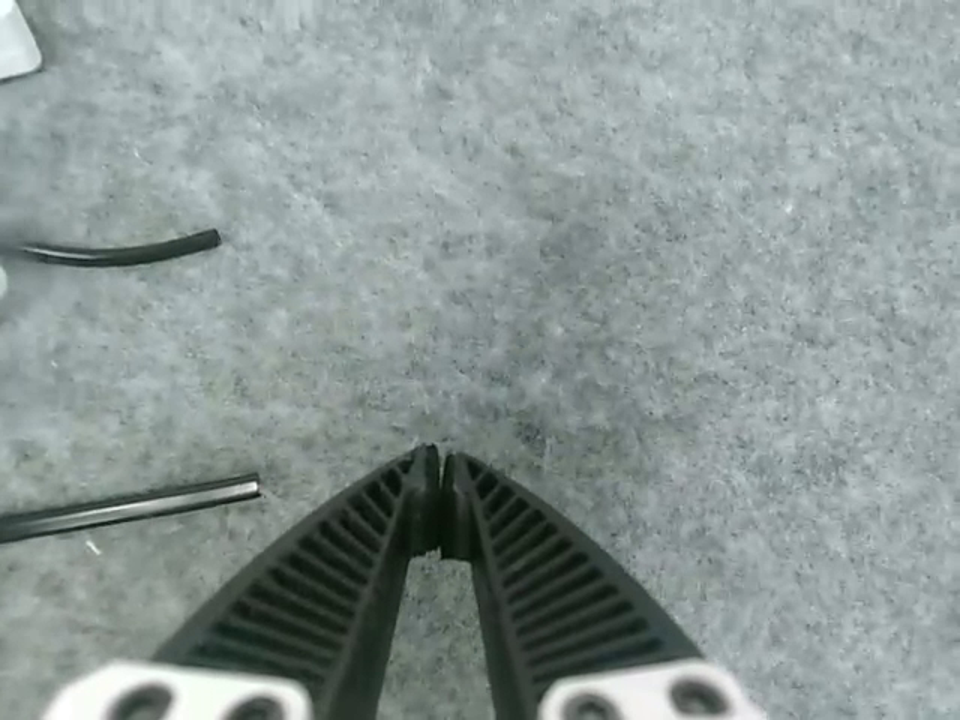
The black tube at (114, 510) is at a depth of 0.144 meters.
